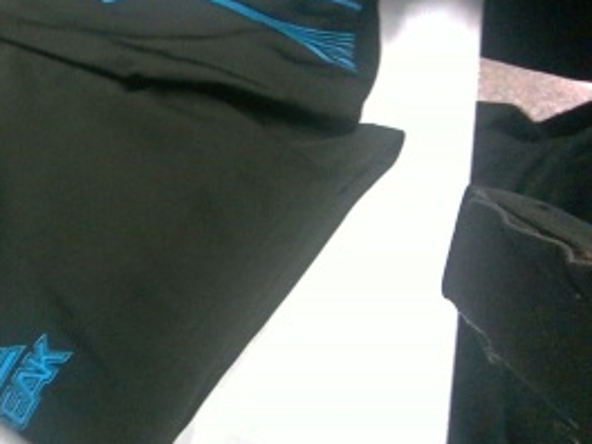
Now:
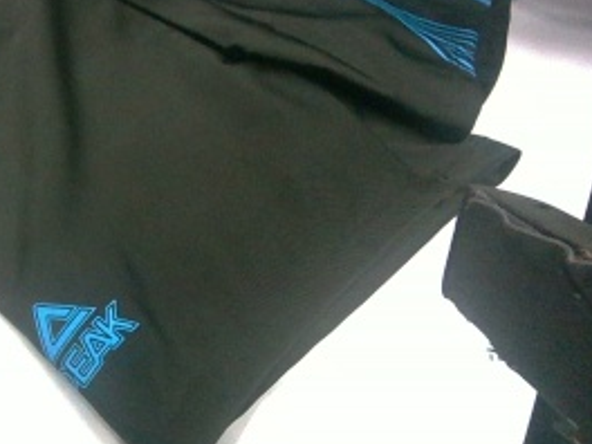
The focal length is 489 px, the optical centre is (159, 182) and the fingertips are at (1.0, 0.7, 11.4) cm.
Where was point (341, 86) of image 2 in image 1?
[239, 97]
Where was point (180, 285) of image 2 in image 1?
[109, 307]
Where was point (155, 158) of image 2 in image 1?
[71, 190]
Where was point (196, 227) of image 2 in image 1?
[118, 249]
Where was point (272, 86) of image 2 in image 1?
[175, 106]
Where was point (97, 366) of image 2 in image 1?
[33, 404]
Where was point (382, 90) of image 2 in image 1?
[276, 96]
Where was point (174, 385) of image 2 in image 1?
[115, 407]
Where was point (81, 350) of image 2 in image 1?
[16, 391]
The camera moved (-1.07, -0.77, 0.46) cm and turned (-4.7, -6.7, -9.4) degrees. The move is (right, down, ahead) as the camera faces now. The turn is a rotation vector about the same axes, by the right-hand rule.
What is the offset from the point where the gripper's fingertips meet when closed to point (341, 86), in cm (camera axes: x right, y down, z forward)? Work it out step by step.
Same point in image 1: (239, 97)
Lens distortion: small, but there's too little parallax to triangulate reliably
Depth by eye ~ 23.4 cm
Right of the camera = (x - centre x) * depth / focal length = (341 - 159) * 23.4 / 489 = 8.7 cm
Down from the camera = (y - centre y) * depth / focal length = (86 - 182) * 23.4 / 489 = -4.6 cm
From the fingertips = (right, down, depth) - fingertips = (8.7, -4.6, 23.4) - (1.0, 0.7, 11.4) = (7.7, -5.3, 12.0) cm
Between the fingers? no
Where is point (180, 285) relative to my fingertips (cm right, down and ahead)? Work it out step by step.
Same point in image 1: (109, 307)
Lens distortion: small
With the camera's turn undone = (109, 307) rotated by (4.7, 6.7, 9.4) degrees = (150, 260)
Shift in x = 150 - 180 = -30 px
Pixels from centre = 150 - 159 = -9 px
Depth = (focal length * move right - pixels from centre * move ahead) / shift = (489 * (-1.07) - (-9) * 0.46) / (-30) = (-523.23 - (-4.14)) / (-30) = -519.09 / (-30) = 17.3 cm
Right of the camera = (x - centre x) * depth / focal length = (180 - 159) * 17.3 / 489 = 0.7 cm
Down from the camera = (y - centre y) * depth / focal length = (285 - 182) * 17.3 / 489 = 3.6 cm
From the fingertips = (right, down, depth) - fingertips = (0.7, 3.6, 17.3) - (1.0, 0.7, 11.4) = (-0.3, 2.9, 5.9) cm
Between the fingers? no
